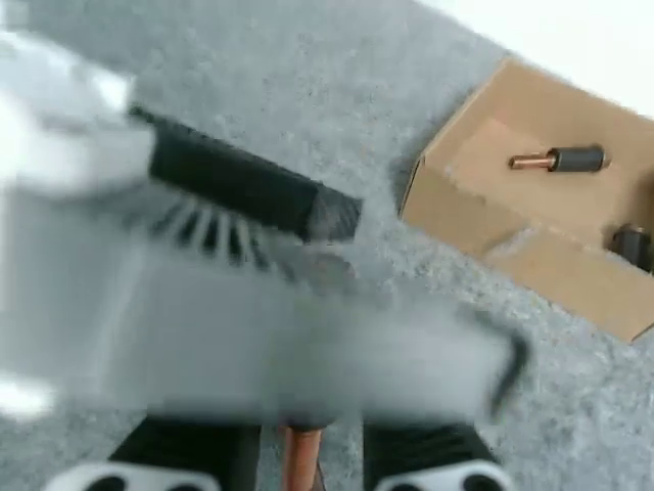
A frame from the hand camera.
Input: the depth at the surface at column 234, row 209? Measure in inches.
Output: Around 4.7 in
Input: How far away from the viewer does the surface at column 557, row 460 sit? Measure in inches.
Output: Around 8.3 in
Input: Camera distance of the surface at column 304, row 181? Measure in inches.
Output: Around 4.8 in
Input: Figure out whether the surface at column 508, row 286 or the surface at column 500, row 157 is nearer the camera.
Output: The surface at column 508, row 286
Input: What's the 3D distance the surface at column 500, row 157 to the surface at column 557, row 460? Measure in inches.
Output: Around 8.4 in
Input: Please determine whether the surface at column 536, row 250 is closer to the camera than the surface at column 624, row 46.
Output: Yes
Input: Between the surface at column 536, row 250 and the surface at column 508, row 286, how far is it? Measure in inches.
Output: Around 1.3 in
